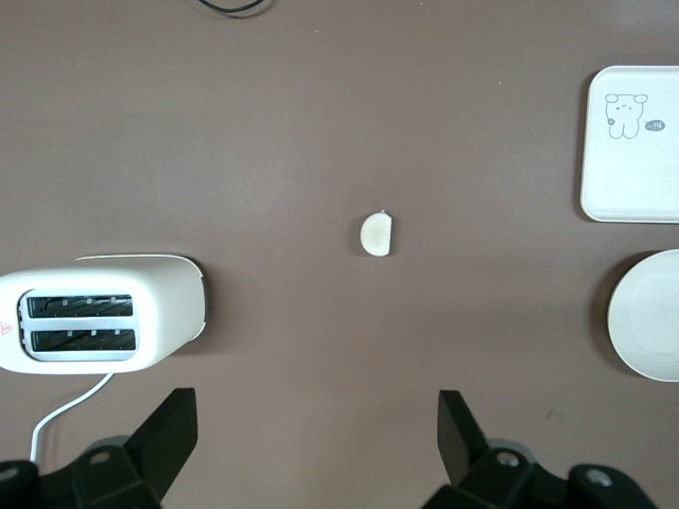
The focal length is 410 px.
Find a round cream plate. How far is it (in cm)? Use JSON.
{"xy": [649, 314], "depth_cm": 61.9}
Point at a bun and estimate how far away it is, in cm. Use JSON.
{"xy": [377, 234], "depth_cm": 59.7}
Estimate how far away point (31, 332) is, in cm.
49.2
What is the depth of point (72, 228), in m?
0.632
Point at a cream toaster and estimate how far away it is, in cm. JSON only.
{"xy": [101, 312], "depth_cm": 53.3}
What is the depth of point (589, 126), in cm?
59.4
